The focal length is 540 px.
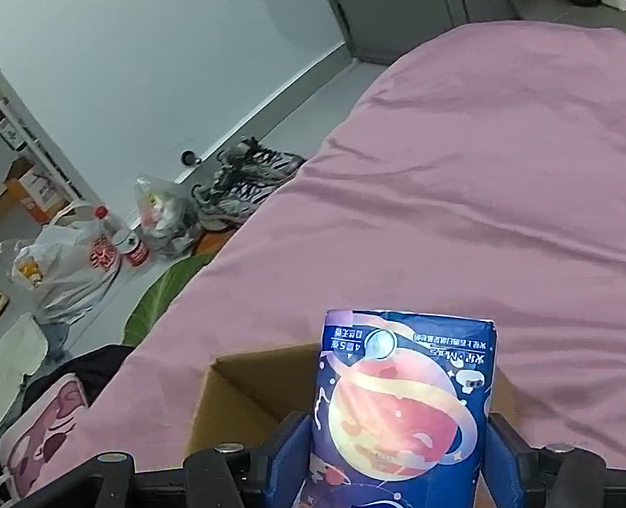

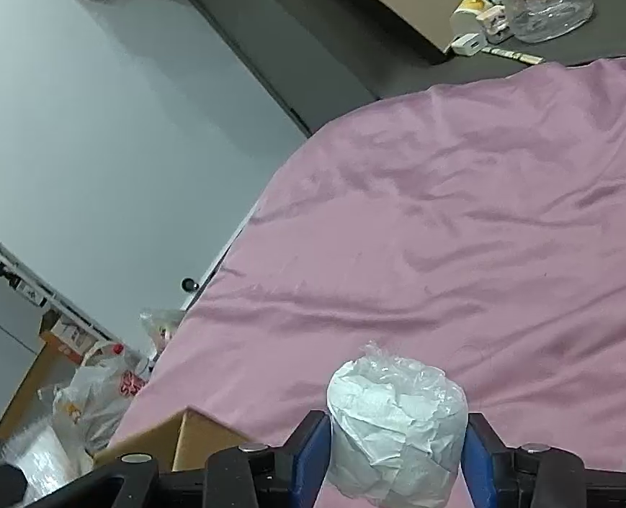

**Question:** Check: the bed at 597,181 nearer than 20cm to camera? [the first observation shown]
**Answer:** no

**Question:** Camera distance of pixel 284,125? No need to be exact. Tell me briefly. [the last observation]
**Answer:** Approximately 181cm.

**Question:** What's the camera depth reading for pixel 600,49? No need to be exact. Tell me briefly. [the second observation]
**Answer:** About 50cm.

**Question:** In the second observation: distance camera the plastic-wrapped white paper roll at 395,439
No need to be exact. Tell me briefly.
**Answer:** That's 12cm.

